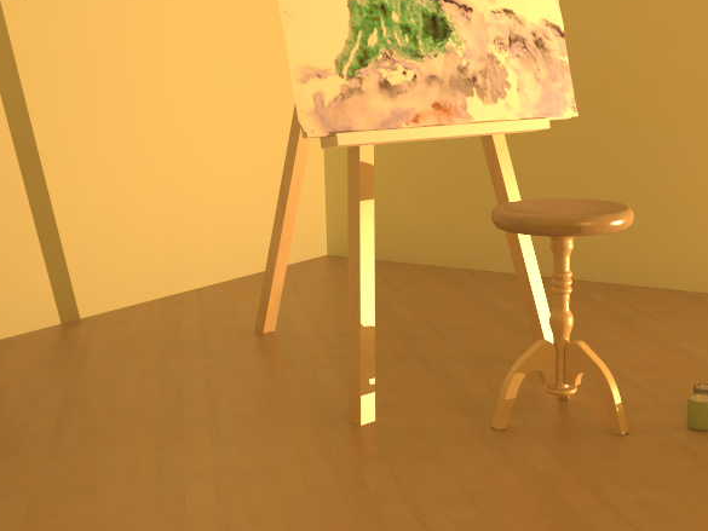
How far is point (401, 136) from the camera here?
279 cm

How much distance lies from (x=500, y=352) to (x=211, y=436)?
108 centimetres

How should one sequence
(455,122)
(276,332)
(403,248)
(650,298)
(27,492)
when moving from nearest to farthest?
(27,492) < (455,122) < (276,332) < (650,298) < (403,248)

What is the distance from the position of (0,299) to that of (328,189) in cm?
185

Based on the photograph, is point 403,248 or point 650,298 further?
point 403,248

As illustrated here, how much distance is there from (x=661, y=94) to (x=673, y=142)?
0.19 meters

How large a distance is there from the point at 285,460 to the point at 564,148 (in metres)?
2.34

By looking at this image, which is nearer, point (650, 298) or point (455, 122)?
point (455, 122)

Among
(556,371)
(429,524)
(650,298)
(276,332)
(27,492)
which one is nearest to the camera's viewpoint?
(429,524)

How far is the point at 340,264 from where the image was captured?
4.97 metres

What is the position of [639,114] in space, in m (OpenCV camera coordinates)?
(1.13, -0.60, 4.19)

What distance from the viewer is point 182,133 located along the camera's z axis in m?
4.37

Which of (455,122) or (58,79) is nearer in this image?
(455,122)

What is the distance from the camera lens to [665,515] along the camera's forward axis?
2.14 metres

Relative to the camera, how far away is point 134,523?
2205 mm

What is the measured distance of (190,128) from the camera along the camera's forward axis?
4.40 metres

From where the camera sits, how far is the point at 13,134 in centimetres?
373

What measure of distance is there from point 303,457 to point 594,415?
2.55ft

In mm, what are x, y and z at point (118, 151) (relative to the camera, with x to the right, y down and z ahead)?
(-891, -431, 4105)

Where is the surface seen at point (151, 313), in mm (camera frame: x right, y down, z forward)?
(-757, 181, 4074)

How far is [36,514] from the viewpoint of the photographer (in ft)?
7.44

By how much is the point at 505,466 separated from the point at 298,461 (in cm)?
48

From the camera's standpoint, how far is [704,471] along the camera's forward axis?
2361mm
